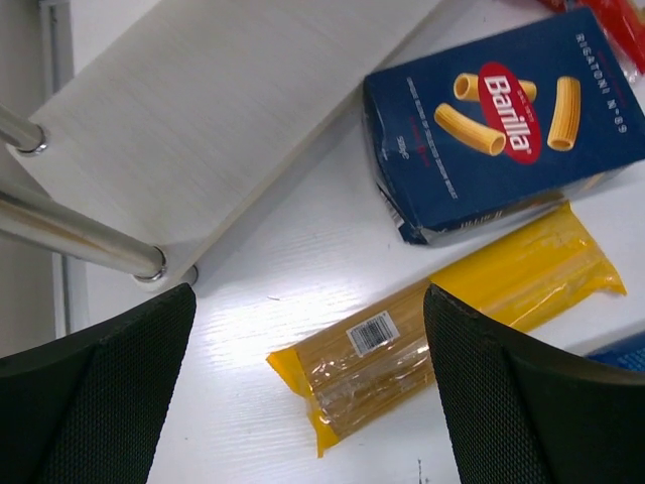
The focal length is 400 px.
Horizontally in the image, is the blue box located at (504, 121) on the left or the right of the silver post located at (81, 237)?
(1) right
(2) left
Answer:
1
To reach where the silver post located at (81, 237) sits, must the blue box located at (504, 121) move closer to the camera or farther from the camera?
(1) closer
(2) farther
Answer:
1
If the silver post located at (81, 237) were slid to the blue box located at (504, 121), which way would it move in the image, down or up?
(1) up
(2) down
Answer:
1
